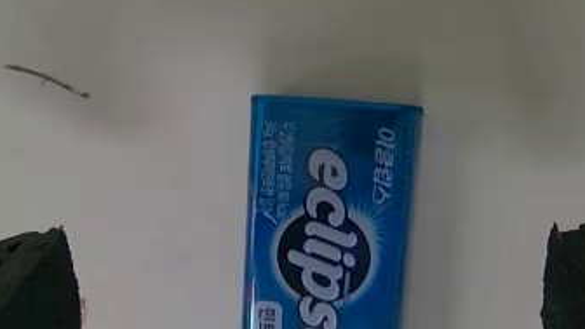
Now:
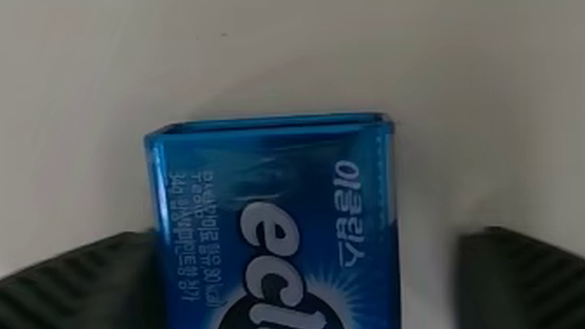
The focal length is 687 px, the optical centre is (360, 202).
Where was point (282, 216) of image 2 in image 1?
[338, 161]
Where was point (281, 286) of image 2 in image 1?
[330, 210]
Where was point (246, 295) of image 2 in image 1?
[304, 214]
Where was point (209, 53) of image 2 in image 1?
[301, 46]
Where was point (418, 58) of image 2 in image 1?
[447, 66]
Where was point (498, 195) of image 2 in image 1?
[495, 173]
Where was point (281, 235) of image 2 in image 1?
[335, 175]
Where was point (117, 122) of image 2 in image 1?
[229, 88]
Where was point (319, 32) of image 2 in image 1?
[379, 40]
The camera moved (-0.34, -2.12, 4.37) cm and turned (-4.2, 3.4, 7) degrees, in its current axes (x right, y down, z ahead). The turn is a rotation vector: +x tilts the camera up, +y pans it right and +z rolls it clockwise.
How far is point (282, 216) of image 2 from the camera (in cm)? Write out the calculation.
Match in image 1: (338, 161)
Lens distortion: small
Corrected for the turn = (338, 161) rotated by (4.2, -3.4, -7) degrees = (289, 116)
Shift in y = 116 - 216 = -100 px
Pixels from centre = 116 - 202 = -86 px
Depth = (focal length * move down - pixels from centre * move ahead) / shift = (687 * (-2.12) - (-86) * 4.37) / (-100) = (-1456.44 - (-375.82)) / (-100) = -1080.62 / (-100) = 10.8 cm
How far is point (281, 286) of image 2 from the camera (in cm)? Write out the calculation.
Match in image 1: (330, 210)
Lens distortion: small
Corrected for the turn = (330, 210) rotated by (4.2, -3.4, -7) degrees = (287, 166)
Shift in y = 166 - 286 = -120 px
Pixels from centre = 166 - 202 = -36 px
Depth = (focal length * move down - pixels from centre * move ahead) / shift = (687 * (-2.12) - (-36) * 4.37) / (-120) = (-1456.44 - (-157.32)) / (-120) = -1299.12 / (-120) = 10.8 cm
